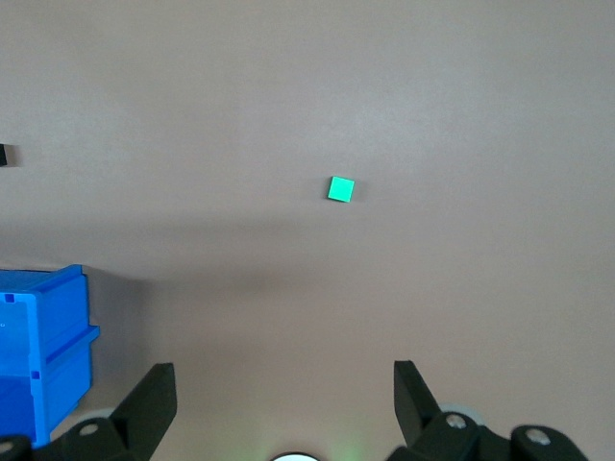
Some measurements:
What depth does the camera see the green cube at (340, 189) at? Reply in plain English. -> 60.6 cm.
At what distance from the camera does the spot at (414, 385) appear? Reply in plain English. -> Looks like 12.6 cm.
How far apart are the green cube at (340, 189) and the spot at (529, 76) in real space, point to point? Reply in plain English. -> My estimate is 35.4 cm.
Measure how far the spot at (228, 109) and the spot at (83, 239) are from each other. Reply in plain English. -> Approximately 35.0 cm.
The spot at (529, 76) is less than 80 cm from camera, true? -> yes
